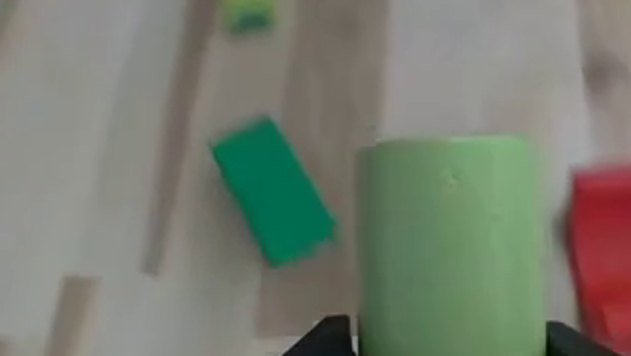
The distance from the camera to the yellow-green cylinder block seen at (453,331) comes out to 3.3 inches.
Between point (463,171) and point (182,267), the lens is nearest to point (463,171).
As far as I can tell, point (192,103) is 12.4 inches from the camera.
